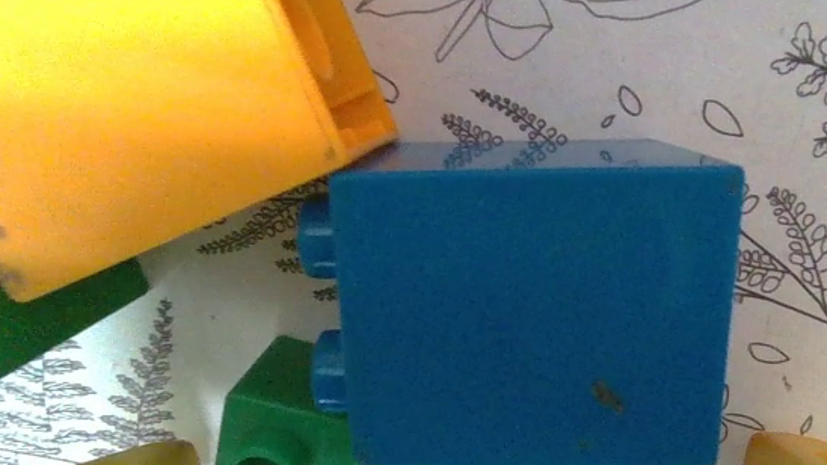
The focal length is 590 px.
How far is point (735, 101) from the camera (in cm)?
8.1
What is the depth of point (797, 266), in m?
0.09
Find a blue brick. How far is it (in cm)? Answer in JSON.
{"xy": [538, 304], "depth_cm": 5.7}
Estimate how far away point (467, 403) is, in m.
0.06
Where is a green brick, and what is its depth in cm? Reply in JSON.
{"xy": [17, 332], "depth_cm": 6.6}
